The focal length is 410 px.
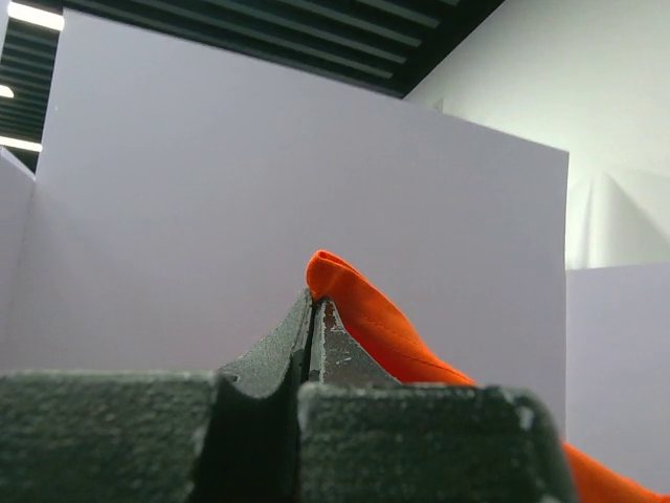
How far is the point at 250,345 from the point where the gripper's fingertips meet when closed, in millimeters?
662

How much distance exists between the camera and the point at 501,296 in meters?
0.98

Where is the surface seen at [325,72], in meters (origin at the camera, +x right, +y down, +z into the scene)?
(-0.048, -1.022, 2.304)

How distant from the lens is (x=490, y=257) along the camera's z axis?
97.8 cm

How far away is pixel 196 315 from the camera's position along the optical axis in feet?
2.46

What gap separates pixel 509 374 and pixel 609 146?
0.69 meters

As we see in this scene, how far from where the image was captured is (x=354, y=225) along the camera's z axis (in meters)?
0.87

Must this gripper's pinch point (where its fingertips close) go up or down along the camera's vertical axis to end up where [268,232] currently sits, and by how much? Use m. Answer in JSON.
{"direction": "up", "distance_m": 0.061}

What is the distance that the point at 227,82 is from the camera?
2.661ft

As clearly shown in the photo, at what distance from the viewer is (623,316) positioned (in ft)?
3.01

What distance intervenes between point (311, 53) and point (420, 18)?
0.59 m

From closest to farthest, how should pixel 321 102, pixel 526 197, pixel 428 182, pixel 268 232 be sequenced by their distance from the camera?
pixel 268 232 < pixel 321 102 < pixel 428 182 < pixel 526 197

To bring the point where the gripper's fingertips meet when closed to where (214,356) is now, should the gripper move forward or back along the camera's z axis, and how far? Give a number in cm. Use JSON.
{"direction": "forward", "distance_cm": 60.3}

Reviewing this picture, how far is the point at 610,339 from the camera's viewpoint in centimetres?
93.7

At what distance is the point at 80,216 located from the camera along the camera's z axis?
2.313ft

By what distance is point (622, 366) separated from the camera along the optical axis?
901 millimetres

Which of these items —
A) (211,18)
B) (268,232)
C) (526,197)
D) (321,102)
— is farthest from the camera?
(211,18)

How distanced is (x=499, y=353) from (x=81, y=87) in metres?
1.02

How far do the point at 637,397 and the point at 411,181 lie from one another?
66.6 centimetres

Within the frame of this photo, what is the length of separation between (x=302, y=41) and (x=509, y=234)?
1.60 metres

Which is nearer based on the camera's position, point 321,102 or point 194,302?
point 194,302

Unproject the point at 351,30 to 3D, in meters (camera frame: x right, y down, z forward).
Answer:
(0.089, -1.116, 2.037)

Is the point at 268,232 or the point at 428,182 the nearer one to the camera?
the point at 268,232

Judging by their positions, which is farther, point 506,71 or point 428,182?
point 506,71

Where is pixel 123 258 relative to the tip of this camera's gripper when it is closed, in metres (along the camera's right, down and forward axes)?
(-0.366, -0.010, 0.571)

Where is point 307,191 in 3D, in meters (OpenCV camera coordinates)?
(-0.054, -0.129, 0.843)

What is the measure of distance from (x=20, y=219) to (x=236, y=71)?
1.538 feet
